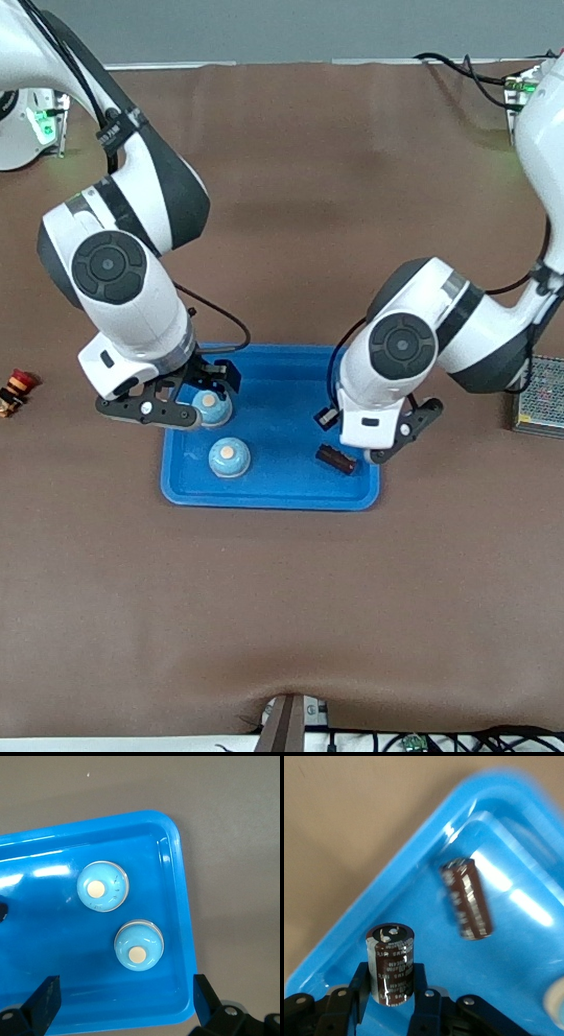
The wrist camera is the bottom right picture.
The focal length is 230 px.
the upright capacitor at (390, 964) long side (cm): 5.2
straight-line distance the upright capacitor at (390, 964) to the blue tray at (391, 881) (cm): 5.9
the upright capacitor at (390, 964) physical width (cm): 2.7
